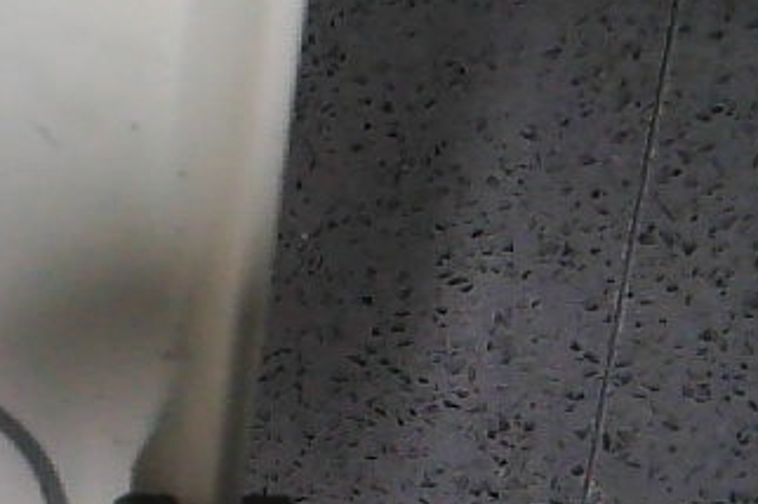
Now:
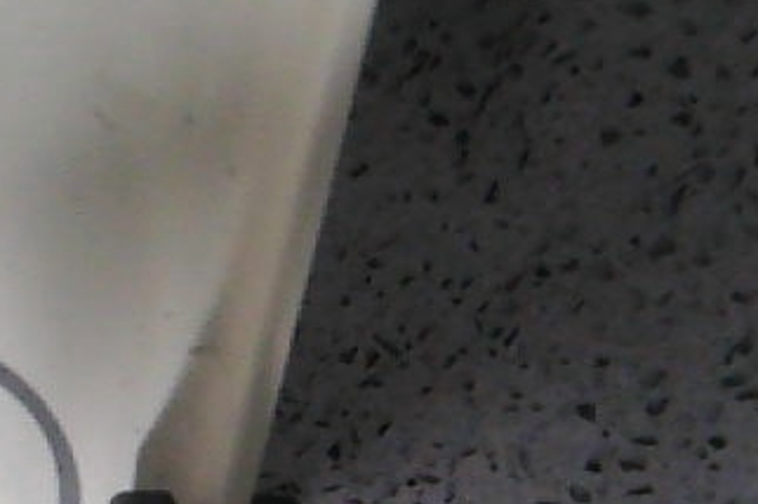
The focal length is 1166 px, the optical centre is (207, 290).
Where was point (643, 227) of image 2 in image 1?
[386, 197]
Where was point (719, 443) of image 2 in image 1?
[447, 316]
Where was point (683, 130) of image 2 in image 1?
[400, 142]
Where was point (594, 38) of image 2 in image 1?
[345, 98]
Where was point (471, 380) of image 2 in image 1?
[304, 294]
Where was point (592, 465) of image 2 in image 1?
[378, 336]
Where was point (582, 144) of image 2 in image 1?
[347, 155]
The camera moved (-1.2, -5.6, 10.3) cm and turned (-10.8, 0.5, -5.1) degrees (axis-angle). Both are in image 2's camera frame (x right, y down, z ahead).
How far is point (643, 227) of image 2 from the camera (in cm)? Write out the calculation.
In image 1: (386, 197)
Lens distortion: small
Corrected for the turn = (386, 197) rotated by (10.8, -0.5, 5.1) degrees = (399, -13)
Parallax in x = 399 − 643 = -244 px
Pixels from centre = 399 − 207 = 192 px
Depth = (focal length × move right − pixels from centre × move ahead) ÷ parallax = (1166 × (-1.2) − 192 × 10.3) ÷ (-244) = (-1399.2 − 1977.6) ÷ (-244) = -3376.8 ÷ (-244) = 13.8 cm
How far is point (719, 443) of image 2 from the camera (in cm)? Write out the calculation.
In image 1: (447, 316)
Lens distortion: small
Corrected for the turn = (447, 316) rotated by (10.8, -0.5, 5.1) degrees = (446, 116)
Parallax in y = 116 − 443 = -327 px
Pixels from centre = 116 − 290 = -174 px
Depth = (focal length × move down − pixels from centre × move ahead) ÷ parallax = (1166 × (-5.6) − (-174) × 10.3) ÷ (-327) = (-6529.6 − (-1792.2)) ÷ (-327) = -4737.4 ÷ (-327) = 14.5 cm
